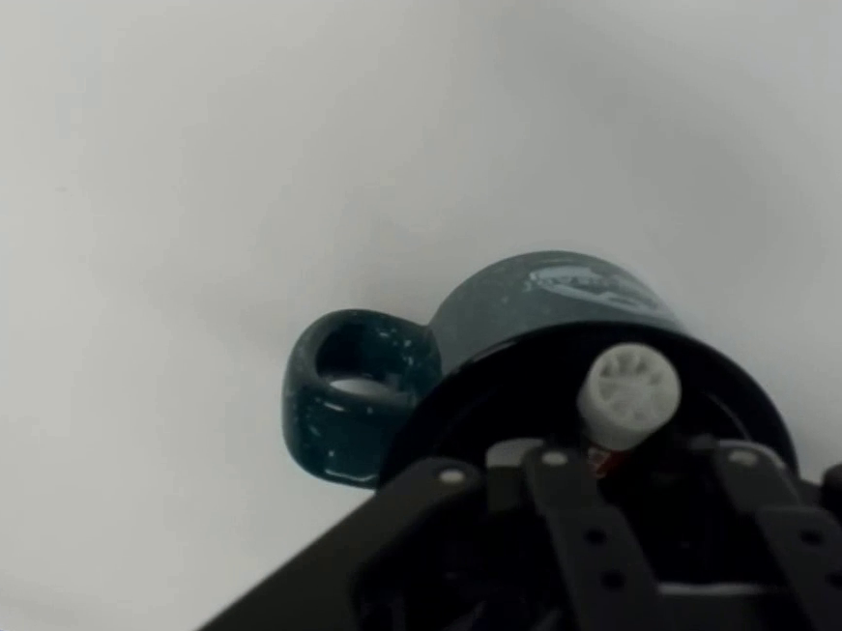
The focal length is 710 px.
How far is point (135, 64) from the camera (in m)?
0.214
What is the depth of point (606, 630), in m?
0.078
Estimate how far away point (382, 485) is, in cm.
16.7
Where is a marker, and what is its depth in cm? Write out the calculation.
Location: (629, 391)
Edges: (584, 432), (666, 359)
Size in pixels = sqrt((666 - 584)^2 + (432 - 359)^2) = 110 px
Real size ≈ 2.3 cm
Depth = focal length * real size / size in pixels = 710 * 2.3 / 110 = 14.8 cm
